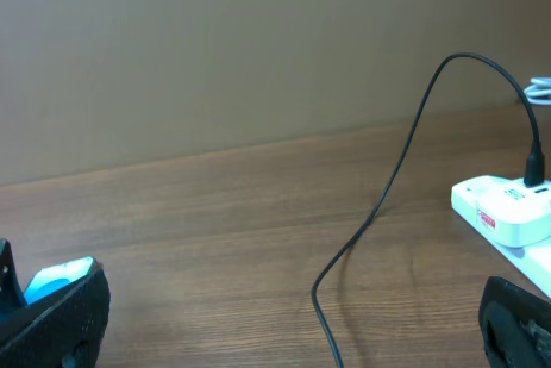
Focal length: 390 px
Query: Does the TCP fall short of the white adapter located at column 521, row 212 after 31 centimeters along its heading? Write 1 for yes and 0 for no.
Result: 0
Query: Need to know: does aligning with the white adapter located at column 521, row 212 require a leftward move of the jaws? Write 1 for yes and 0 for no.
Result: 0
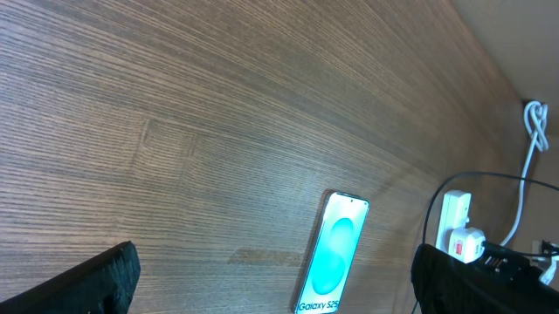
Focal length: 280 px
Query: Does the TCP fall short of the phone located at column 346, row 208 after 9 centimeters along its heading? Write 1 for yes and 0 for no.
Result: 1
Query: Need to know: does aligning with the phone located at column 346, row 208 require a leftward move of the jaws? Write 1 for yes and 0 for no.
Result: 0
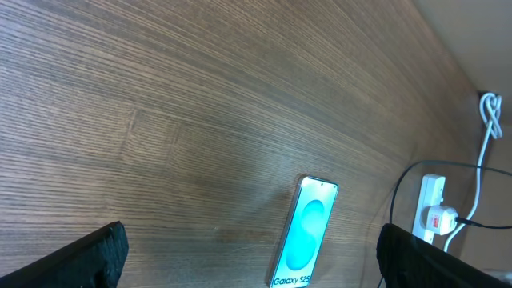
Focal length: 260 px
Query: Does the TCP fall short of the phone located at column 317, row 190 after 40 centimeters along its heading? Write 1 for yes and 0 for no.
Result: 0
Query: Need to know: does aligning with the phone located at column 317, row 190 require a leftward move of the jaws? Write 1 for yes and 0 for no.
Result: 0
